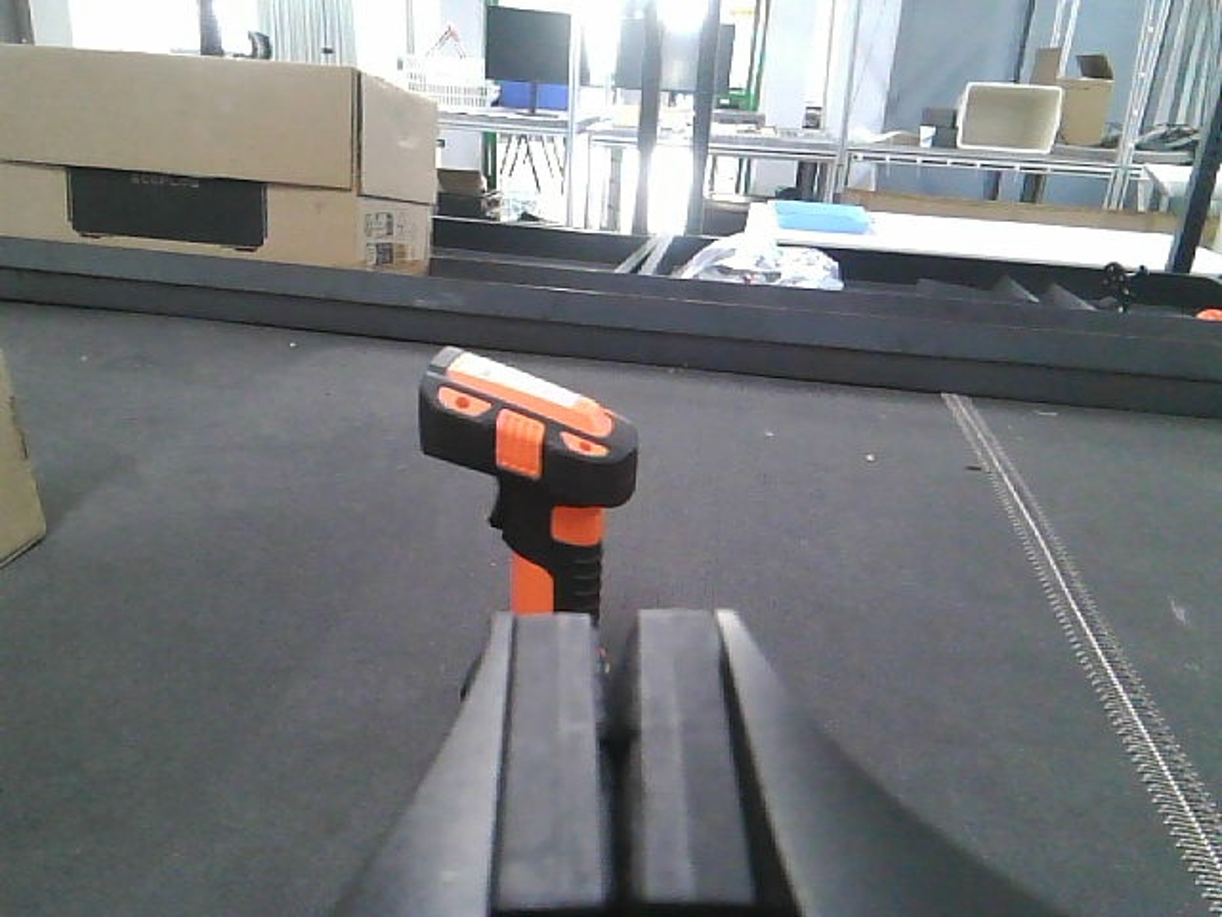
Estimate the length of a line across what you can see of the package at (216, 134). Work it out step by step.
True size ≈ 21.6 cm
Edges: (207, 253), (223, 60)
Size in pixels = √((223 - 207)² + (253 - 60)²) = 194 px
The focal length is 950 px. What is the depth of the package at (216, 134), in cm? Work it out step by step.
Distance = focal length · true size / size in pixels = 950 · 21.6 / 194 = 105.8 cm
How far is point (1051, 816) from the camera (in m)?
0.442
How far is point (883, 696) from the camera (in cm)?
52.1
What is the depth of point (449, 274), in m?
1.336
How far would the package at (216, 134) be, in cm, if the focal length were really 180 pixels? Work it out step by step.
Distance = focal length · true size / size in pixels = 180 · 21.6 / 194 = 20.0 cm
